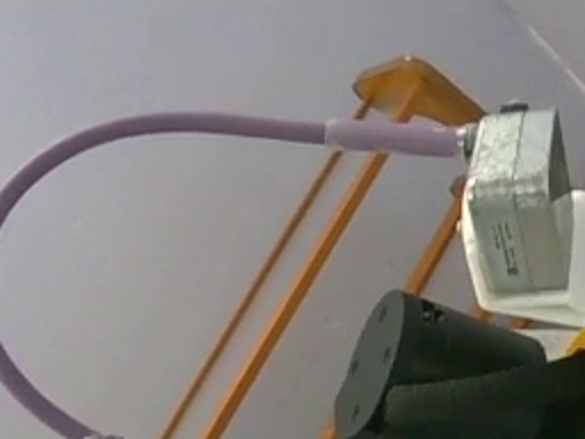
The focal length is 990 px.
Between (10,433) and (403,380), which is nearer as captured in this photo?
(403,380)

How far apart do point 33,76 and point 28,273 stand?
157mm

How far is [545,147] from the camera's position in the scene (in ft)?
0.910

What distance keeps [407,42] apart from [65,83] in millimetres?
326

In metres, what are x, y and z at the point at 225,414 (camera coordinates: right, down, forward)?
(-0.044, 0.130, 0.658)

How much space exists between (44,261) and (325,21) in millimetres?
335

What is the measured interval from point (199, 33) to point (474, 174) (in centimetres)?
64.6

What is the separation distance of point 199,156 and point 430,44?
0.860 feet

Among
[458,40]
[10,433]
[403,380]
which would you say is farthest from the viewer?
[458,40]

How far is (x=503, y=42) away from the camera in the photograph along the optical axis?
3.333ft

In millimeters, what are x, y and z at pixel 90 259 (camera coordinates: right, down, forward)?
(-164, 35, 842)

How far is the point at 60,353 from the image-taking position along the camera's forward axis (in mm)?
826

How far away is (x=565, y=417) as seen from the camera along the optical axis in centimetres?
33.6

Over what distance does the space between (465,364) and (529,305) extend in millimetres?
53

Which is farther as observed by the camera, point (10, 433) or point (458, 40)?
point (458, 40)

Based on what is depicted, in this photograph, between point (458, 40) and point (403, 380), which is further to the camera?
point (458, 40)

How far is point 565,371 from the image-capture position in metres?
0.332

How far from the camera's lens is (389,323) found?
35.3 centimetres

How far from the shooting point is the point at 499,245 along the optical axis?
0.282 m

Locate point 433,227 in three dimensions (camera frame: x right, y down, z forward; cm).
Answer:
(13.6, 0.8, 94.9)

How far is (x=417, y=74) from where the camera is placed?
0.713 m

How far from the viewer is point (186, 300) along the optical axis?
2.849 feet

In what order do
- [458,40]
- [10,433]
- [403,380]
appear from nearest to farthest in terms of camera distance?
[403,380]
[10,433]
[458,40]
